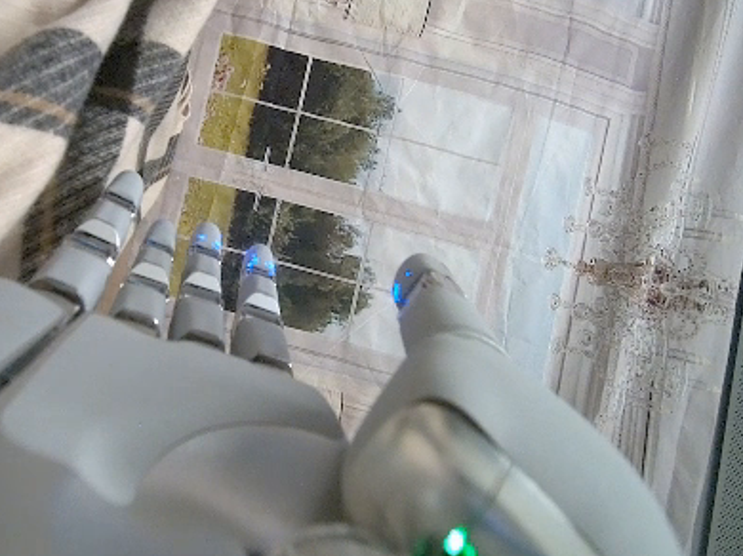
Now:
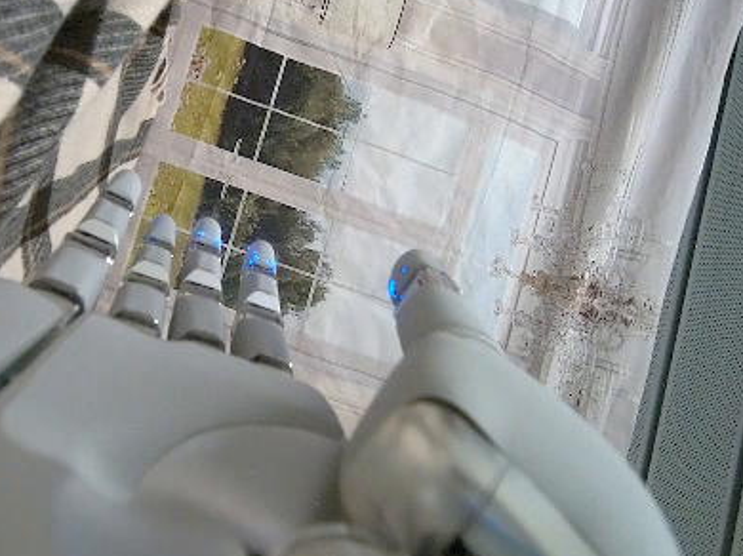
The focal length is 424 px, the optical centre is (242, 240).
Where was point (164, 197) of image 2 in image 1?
[196, 213]
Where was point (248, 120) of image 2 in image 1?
[277, 127]
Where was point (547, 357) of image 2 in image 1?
[614, 350]
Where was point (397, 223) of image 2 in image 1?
[441, 221]
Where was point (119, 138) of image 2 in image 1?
[148, 159]
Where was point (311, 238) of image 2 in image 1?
[350, 244]
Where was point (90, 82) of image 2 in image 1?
[132, 121]
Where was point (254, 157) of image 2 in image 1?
[285, 164]
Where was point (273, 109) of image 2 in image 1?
[302, 113]
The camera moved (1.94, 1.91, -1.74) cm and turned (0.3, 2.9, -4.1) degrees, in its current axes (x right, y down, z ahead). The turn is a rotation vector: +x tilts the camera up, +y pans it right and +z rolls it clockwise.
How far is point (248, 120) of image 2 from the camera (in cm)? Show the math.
In image 1: (277, 127)
Lens distortion: small, but non-square pixels can throw off triangulation
Estimated depth ≈ 60.3 cm
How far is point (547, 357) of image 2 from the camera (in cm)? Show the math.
In image 1: (614, 350)
Lens distortion: small, but non-square pixels can throw off triangulation
Estimated depth ≈ 62.6 cm
